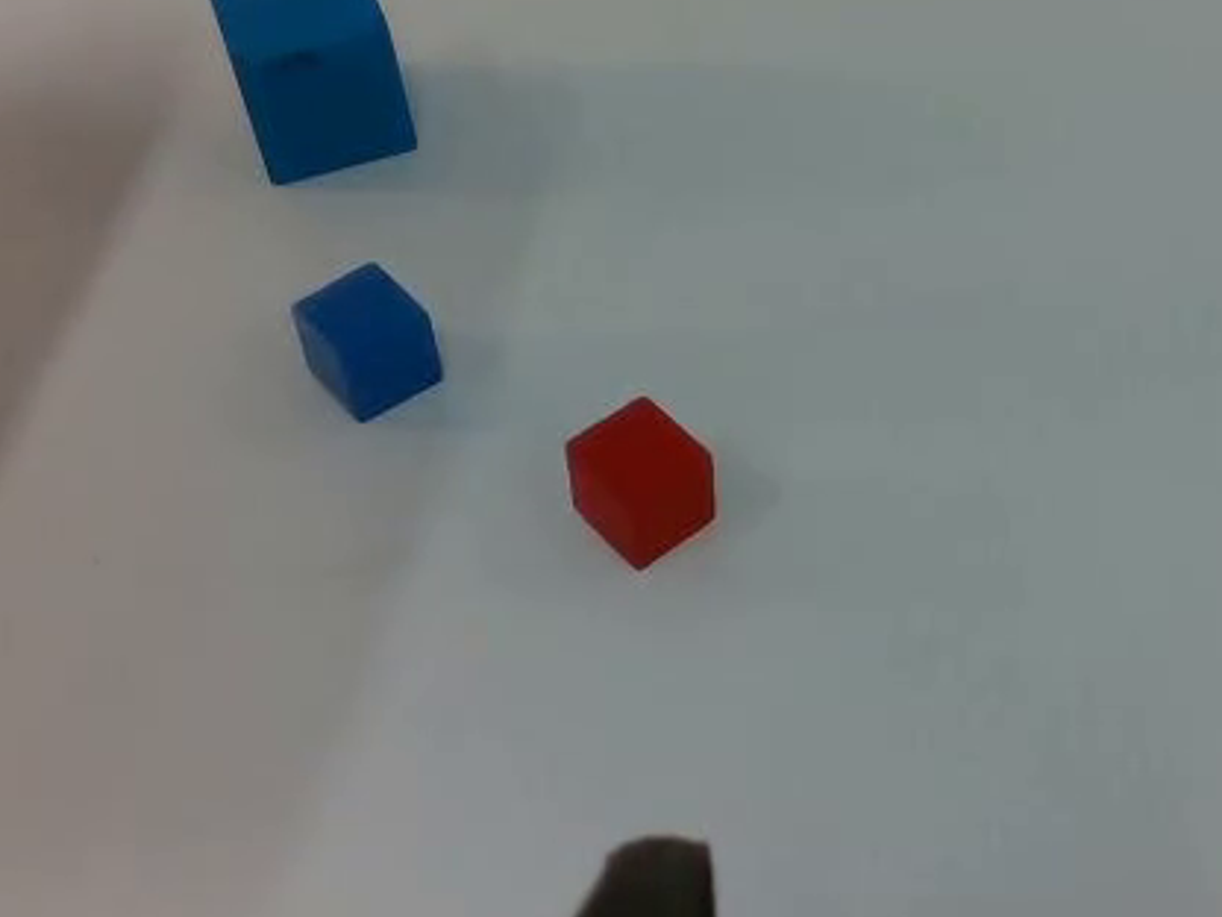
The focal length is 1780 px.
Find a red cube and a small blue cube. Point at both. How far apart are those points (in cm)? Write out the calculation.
Red cube: at (641, 486), depth ~ 47.3 cm
Small blue cube: at (371, 342), depth ~ 51.1 cm
Difference in the image plane ~ 9.0 cm
Depth difference = 51.1 - 47.3 = 3.8 cm
Distance = sqrt(difference in the image plane**2 + depth difference**2) = sqrt(9.0**2 + 3.8**2) = 9.8 cm
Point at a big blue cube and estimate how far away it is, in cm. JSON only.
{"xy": [309, 66], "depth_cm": 56.8}
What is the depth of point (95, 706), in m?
0.465
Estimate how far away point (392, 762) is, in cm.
45.1
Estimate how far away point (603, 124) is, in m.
0.613
